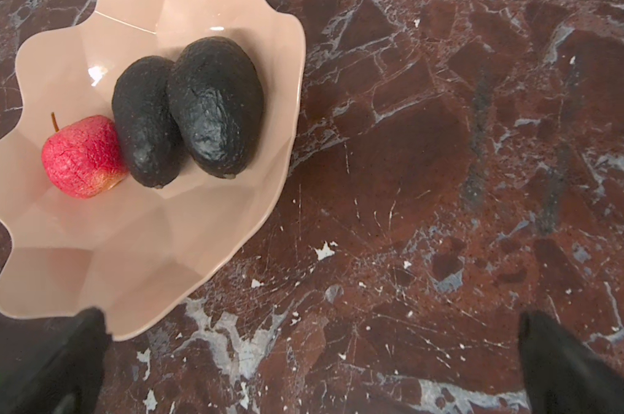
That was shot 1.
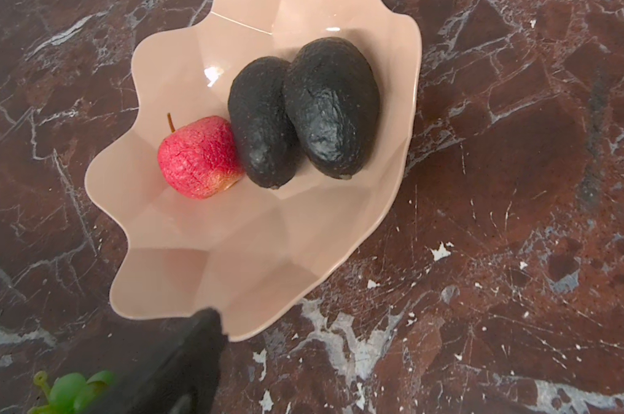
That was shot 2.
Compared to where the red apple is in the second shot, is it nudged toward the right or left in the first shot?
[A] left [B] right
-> [A]
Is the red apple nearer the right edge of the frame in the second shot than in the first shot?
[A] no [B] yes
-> [B]
